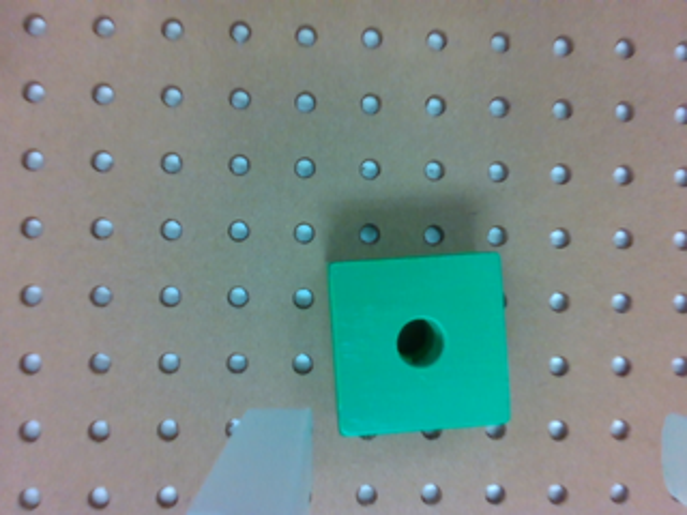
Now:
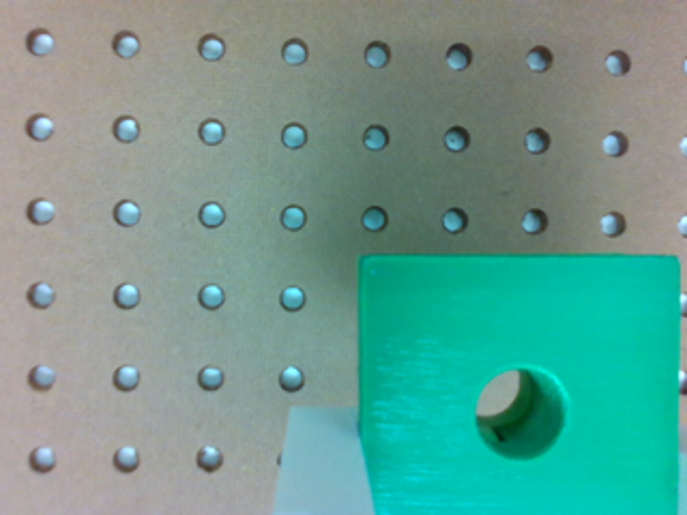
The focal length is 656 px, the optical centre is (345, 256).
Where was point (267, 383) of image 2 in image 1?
[283, 367]
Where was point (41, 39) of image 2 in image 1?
[103, 90]
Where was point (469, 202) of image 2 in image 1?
[445, 220]
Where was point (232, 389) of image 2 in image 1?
[255, 372]
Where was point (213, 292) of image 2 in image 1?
[239, 293]
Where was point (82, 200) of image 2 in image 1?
[135, 219]
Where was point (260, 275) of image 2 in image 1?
[278, 279]
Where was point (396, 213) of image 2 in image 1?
[386, 229]
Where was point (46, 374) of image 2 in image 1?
[103, 360]
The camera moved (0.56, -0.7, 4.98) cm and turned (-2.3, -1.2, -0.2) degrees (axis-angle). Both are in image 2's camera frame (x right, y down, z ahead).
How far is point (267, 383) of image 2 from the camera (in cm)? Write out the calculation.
Match in image 1: (283, 367)
Lens distortion: small
With the camera's turn undone = (283, 367) rotated by (2.3, 1.2, 0.2) degrees = (297, 340)
Parallax in y = 340 − 383 = -43 px
Pixels from centre = 340 − 256 = 84 px
Depth = (focal length × move down − pixels from centre × move ahead) / parallax = (656 × (-0.7) − 84 × 4.98) / (-43) = (-459.2 − 418.32) / (-43) = -877.52 / (-43) = 20.4 cm
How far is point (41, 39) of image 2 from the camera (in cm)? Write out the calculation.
Match in image 1: (103, 90)
Lens distortion: small
With the camera's turn undone = (103, 90) rotated by (2.3, 1.2, 0.2) degrees = (117, 62)
Parallax in x = 117 − 41 = 76 px
Pixels from centre = 117 − 345 = -228 px
Depth = (focal length × move right − pixels from centre × move ahead) / parallax = (656 × 0.56 − (-228) × 4.98) / 76 = (367.36 − (-1135.44)) / 76 = 1502.8 / 76 = 19.8 cm
